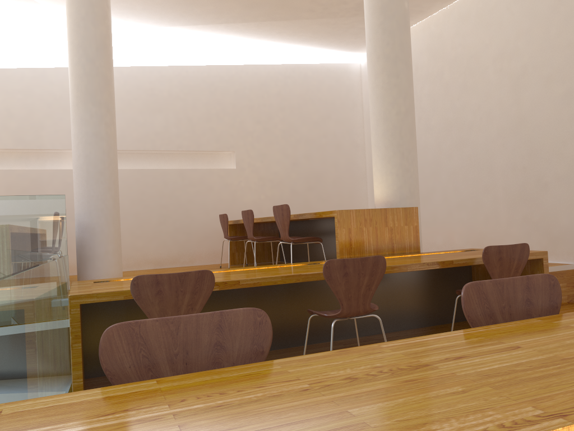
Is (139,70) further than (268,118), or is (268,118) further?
(268,118)

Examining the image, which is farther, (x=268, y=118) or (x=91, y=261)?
(x=268, y=118)

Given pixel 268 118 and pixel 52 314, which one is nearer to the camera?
pixel 52 314

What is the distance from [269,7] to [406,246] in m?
3.70

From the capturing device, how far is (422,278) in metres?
4.06

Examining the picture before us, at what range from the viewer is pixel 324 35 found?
7.17m

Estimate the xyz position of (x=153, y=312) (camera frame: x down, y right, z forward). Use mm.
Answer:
(447, -612, 2284)

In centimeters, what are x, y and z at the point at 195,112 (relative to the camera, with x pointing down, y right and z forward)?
(-148, -132, 715)

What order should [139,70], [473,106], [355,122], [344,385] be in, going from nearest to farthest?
[344,385]
[473,106]
[139,70]
[355,122]

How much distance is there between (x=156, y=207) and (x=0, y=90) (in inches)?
94.0

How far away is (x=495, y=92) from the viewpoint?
5595mm

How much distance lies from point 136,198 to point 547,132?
5.05 m

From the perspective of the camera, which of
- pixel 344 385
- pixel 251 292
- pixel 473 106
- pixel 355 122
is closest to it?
pixel 344 385

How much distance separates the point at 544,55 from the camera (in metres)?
4.99

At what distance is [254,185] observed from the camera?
7450mm

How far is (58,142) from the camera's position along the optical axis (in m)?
6.45

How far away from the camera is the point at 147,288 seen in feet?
7.41

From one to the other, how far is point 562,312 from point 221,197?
4582 mm

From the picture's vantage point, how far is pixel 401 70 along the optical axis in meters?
4.63

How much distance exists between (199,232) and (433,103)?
366 cm

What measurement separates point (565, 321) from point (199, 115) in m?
6.45

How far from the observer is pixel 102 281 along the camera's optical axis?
119 inches

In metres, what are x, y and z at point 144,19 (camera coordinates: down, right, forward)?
(-2.51, -1.82, 6.38)
